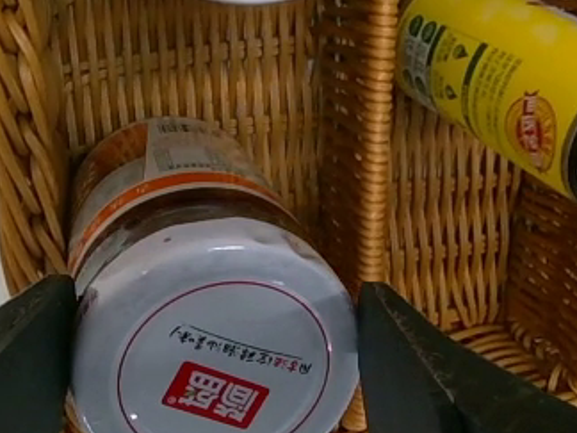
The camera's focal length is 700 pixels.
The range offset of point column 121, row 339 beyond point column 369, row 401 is 4.5 cm.
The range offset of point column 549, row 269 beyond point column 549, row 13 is 8.5 cm.
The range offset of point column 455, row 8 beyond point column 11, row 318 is 9.8 cm.
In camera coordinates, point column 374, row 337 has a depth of 11.4 cm.
